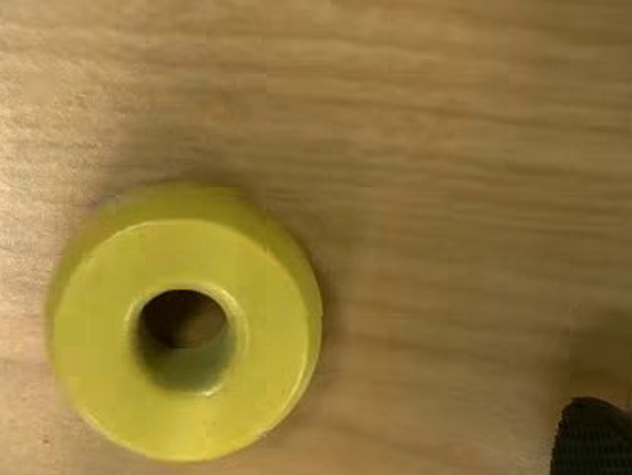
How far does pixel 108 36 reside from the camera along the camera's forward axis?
129 mm

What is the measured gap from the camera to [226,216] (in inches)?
4.82

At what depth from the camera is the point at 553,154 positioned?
14.5 centimetres

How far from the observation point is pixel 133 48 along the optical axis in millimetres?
130

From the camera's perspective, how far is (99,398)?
12.4 centimetres

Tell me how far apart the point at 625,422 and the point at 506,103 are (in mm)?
70

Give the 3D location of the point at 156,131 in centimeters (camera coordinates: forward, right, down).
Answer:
(13.4, -3.0, -2.0)

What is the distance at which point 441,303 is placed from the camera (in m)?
0.15

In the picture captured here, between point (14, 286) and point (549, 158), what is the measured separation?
0.344 ft

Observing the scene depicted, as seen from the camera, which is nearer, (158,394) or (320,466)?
(158,394)

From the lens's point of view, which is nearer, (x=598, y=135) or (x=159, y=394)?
(x=159, y=394)

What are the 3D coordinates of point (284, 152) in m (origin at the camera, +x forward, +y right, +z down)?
(0.138, -0.006, -0.016)

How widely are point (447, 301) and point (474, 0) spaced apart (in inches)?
2.24

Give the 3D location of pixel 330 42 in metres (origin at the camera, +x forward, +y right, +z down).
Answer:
(0.135, 0.003, -0.036)

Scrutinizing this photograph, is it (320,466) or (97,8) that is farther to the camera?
(320,466)

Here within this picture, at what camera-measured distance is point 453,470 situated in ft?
0.52

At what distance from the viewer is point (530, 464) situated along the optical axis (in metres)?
0.16

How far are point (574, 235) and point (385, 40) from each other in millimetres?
52

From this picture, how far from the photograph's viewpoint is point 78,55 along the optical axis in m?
0.13

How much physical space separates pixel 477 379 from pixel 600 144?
51 millimetres
